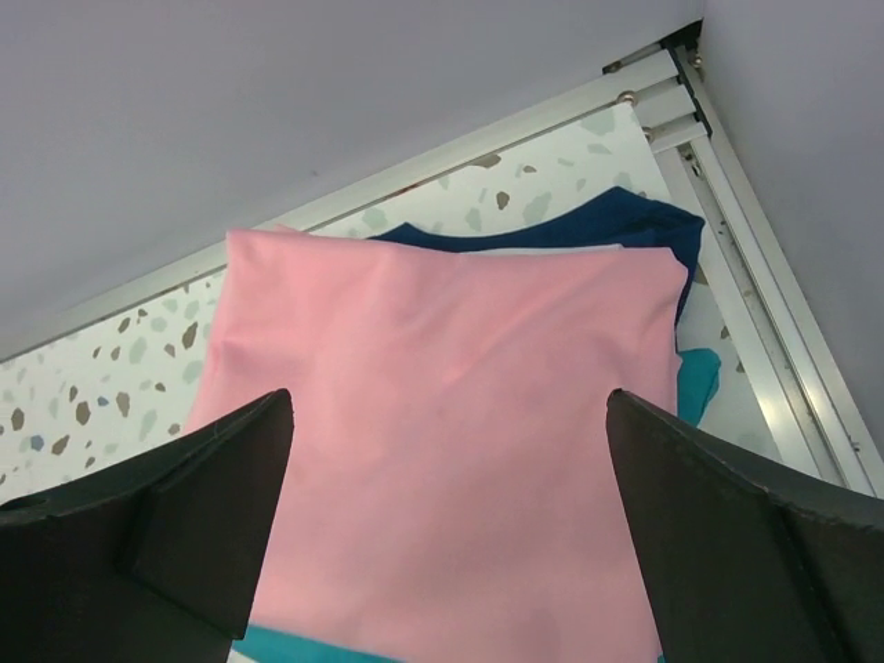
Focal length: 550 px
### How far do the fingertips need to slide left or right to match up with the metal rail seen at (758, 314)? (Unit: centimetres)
18 to the right

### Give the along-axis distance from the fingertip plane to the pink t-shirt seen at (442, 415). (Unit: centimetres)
5

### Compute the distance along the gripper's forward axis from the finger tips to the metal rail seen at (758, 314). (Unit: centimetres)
13

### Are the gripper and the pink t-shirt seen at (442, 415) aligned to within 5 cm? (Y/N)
N.

